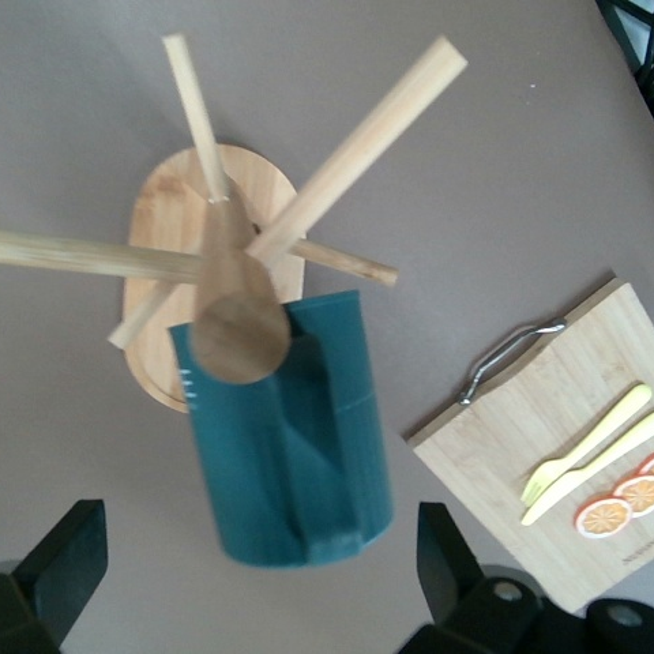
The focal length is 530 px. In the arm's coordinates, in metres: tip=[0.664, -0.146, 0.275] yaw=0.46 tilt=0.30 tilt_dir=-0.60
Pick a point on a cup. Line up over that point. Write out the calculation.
Cup: at (284, 424)
Where the gripper would land: (258, 513)
Offset right in the picture ~ 0.009 m
Offset up in the picture ~ 0.031 m
Picture right, in the arm's axes = (cos(yaw), sin(yaw)) = (cos(0.46), sin(0.46)) = (0.896, 0.444)
Picture up, in the arm's axes = (-sin(yaw), cos(yaw)) = (-0.444, 0.896)
Move = offset right * picture right + offset up * picture up = 0.009 * (0.896, 0.444) + 0.031 * (-0.444, 0.896) = (-0.006, 0.032) m
New position = tip + move = (0.664, -0.146) + (-0.006, 0.032) = (0.658, -0.114) m
Length of the move = sqrt((-0.006)**2 + 0.032**2) = 0.033 m
Lined up already (within 0.02 m)? 0.033 >= 0.02, so no
